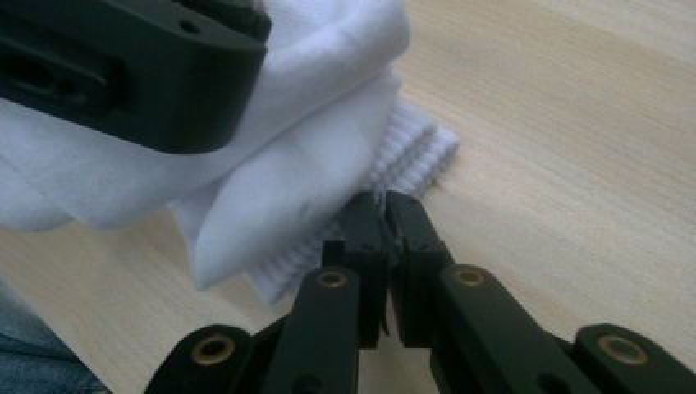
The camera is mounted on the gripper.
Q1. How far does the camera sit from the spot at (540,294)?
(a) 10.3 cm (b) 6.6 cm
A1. a

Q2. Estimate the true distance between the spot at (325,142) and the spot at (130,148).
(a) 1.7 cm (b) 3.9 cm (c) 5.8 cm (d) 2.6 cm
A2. b

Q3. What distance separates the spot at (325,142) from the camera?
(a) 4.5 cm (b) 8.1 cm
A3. b

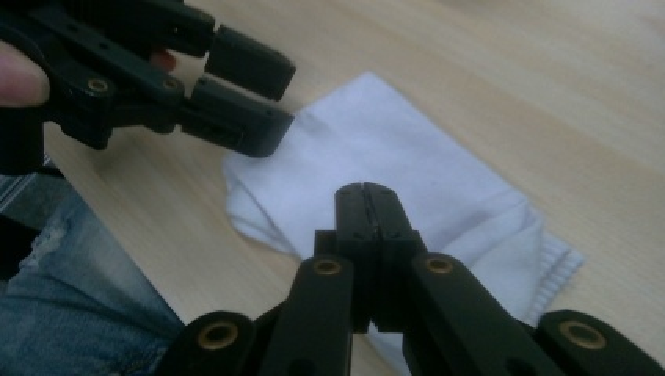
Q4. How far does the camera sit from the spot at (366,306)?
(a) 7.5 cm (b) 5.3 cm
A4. a

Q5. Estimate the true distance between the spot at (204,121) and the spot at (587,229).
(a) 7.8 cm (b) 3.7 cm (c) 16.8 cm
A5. c

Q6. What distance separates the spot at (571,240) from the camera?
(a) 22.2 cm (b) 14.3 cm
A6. b

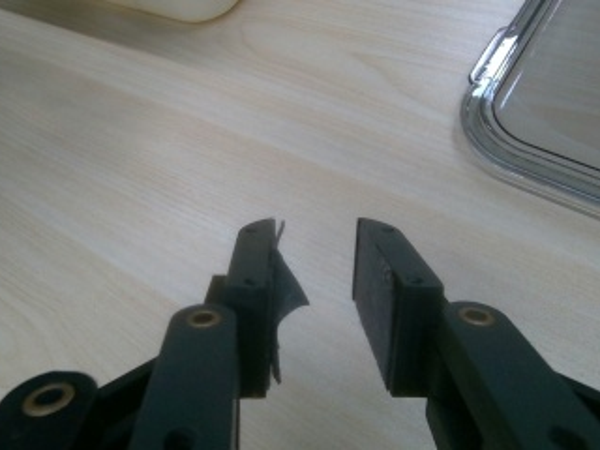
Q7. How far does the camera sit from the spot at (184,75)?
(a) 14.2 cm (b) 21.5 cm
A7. b

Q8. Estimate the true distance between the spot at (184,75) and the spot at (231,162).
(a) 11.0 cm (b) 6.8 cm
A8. b

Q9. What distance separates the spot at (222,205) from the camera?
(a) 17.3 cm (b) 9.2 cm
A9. a

